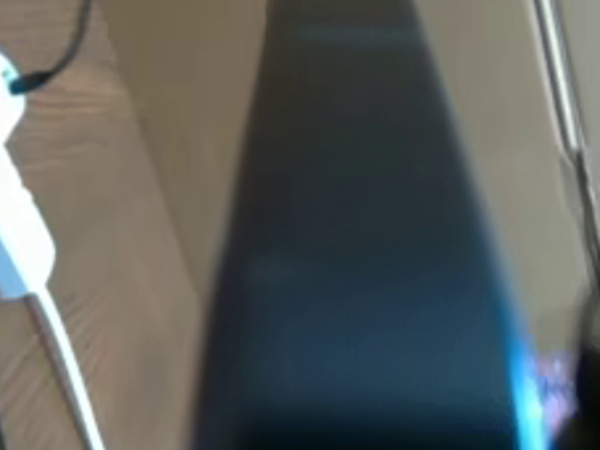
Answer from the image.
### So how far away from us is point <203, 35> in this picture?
About 90.2 cm.

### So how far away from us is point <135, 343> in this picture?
About 74.0 cm.

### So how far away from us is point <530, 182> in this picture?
About 91.8 cm.

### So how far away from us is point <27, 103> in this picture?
About 64.9 cm.

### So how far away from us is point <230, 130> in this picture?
About 92.6 cm.

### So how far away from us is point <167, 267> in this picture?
About 88.4 cm.

